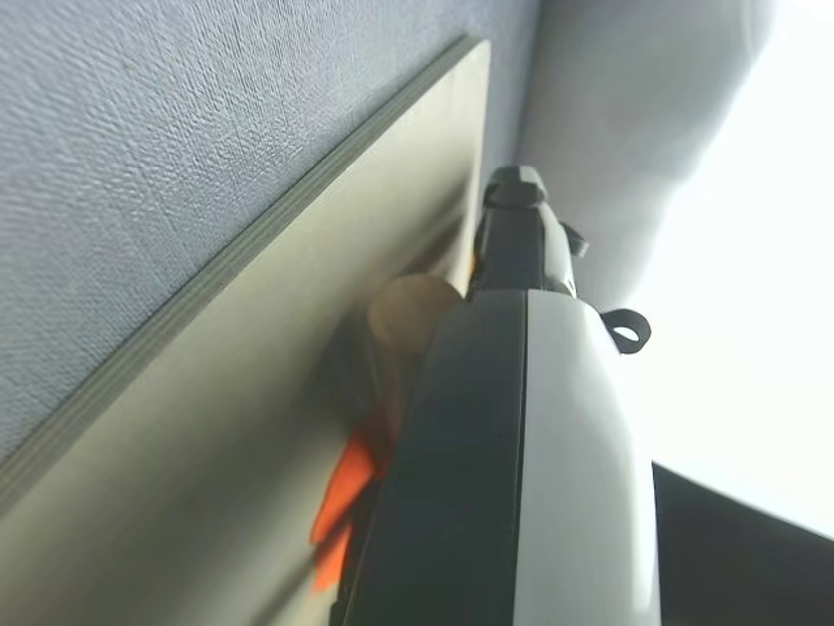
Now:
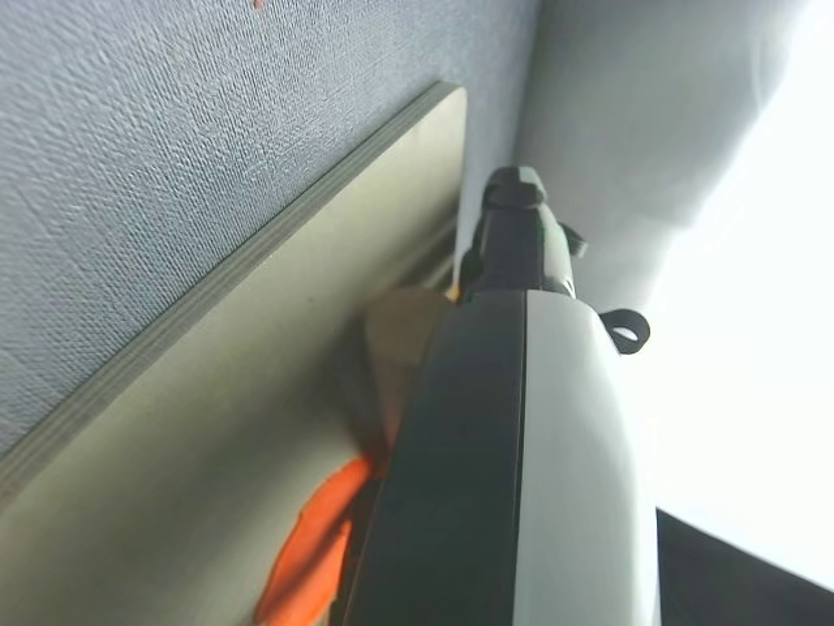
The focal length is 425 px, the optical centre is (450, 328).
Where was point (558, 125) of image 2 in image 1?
[563, 88]
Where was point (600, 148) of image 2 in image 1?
[602, 108]
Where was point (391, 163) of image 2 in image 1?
[433, 104]
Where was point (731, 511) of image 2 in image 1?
[733, 466]
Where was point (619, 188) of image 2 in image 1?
[621, 146]
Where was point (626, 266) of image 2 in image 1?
[628, 224]
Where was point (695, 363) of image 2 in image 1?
[695, 318]
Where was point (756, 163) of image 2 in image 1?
[749, 116]
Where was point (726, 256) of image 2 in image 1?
[723, 208]
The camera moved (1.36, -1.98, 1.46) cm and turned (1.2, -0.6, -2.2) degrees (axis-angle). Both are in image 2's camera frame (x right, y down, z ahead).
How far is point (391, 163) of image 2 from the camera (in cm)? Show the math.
In image 1: (433, 104)
Lens distortion: small
Without the rotation = (433, 104) rotated by (-1.2, 0.6, 2.2) degrees = (446, 115)
Disparity in x = 446 - 391 = 55 px
Pixels from centre = 446 - 450 = -4 px
Depth = (focal length * move right - pixels from centre * move ahead) / disparity = (425 * 1.36 - (-4) * 1.46) / 55 = (578 - (-5.84)) / 55 = 583.84 / 55 = 10.6 cm
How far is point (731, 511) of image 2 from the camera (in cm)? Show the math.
In image 1: (733, 466)
Lens distortion: too large to triangulate
Estimated depth: about 42.9 cm
